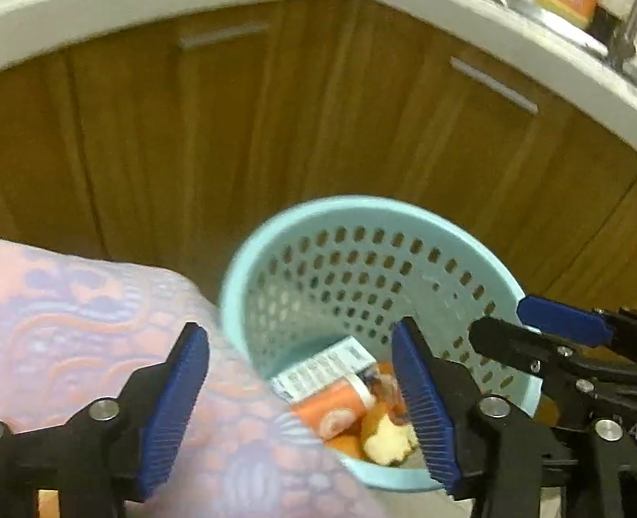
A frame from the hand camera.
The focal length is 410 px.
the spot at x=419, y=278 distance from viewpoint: 42.7 centimetres
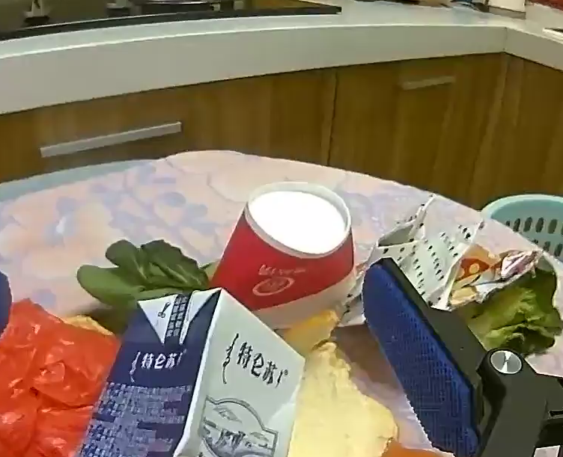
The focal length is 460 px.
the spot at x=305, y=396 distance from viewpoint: 19.3 centimetres
